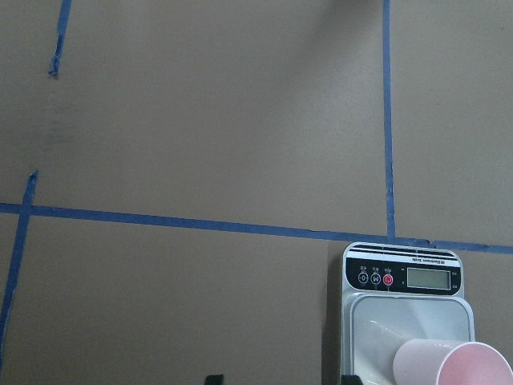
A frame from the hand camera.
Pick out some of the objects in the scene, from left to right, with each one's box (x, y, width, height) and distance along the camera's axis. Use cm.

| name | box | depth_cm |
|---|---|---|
| blue tape | [0, 171, 38, 200] | 37.9 |
| blue tape | [0, 204, 513, 50] | 38.1 |
| blue tape | [48, 0, 23, 76] | 42.3 |
| silver digital scale | [341, 243, 134, 142] | 39.5 |
| pink cup | [393, 339, 120, 46] | 34.3 |

